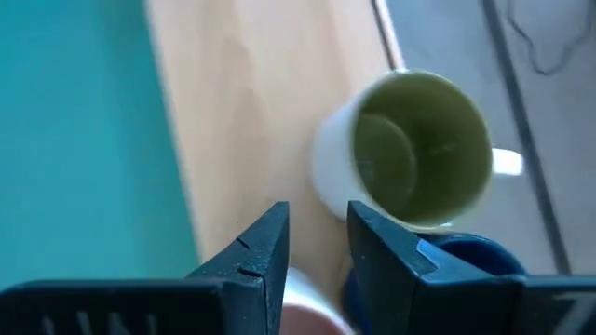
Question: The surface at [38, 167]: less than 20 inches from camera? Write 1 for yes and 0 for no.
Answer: 1

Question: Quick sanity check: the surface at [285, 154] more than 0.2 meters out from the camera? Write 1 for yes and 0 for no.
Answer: 1

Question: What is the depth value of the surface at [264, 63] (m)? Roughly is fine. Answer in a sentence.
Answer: Measured from the camera, the surface at [264, 63] is 0.27 meters away.

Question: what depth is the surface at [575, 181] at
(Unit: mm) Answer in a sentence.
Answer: The surface at [575, 181] lies at roughly 1248 millimeters from the camera.

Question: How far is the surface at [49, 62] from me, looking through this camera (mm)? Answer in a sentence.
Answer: The depth of the surface at [49, 62] is 278 millimeters.

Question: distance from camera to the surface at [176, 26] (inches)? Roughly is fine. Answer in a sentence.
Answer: In this image, the depth of the surface at [176, 26] is roughly 10 inches.

